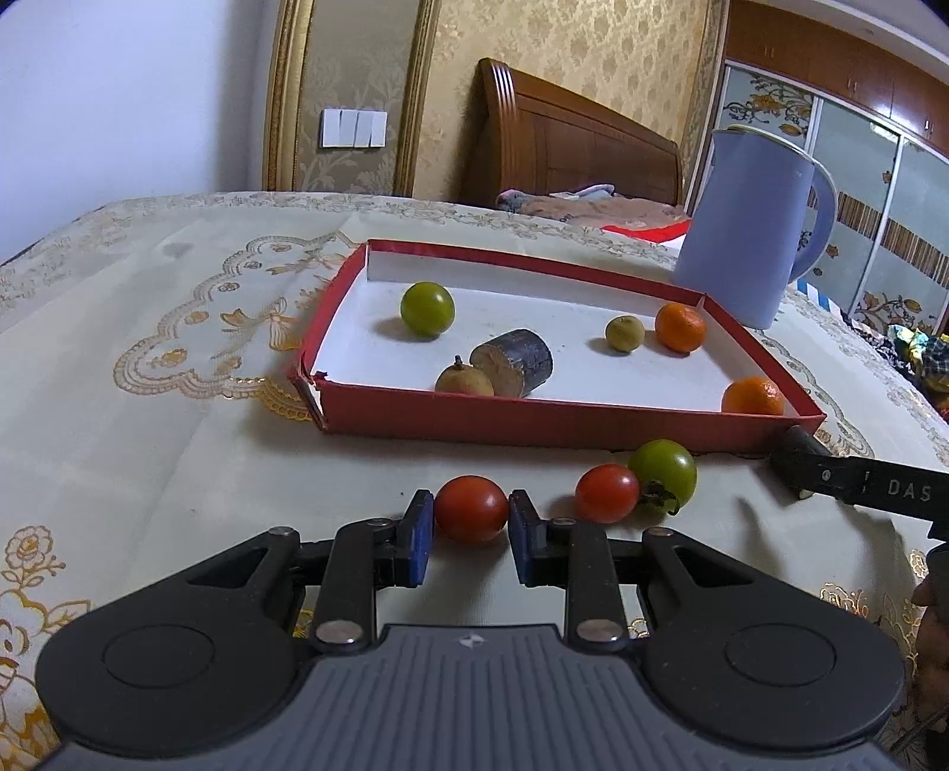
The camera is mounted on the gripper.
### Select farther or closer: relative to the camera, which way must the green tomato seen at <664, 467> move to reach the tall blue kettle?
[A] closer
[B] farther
[B]

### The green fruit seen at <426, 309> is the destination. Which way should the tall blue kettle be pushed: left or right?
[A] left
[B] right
[A]

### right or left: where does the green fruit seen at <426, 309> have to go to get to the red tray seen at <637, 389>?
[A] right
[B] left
[A]

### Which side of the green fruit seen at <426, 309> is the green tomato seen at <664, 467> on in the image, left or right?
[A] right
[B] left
[A]

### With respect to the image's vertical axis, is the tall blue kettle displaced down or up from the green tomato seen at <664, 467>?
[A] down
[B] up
[B]

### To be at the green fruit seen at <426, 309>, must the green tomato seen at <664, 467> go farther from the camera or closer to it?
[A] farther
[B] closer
[A]

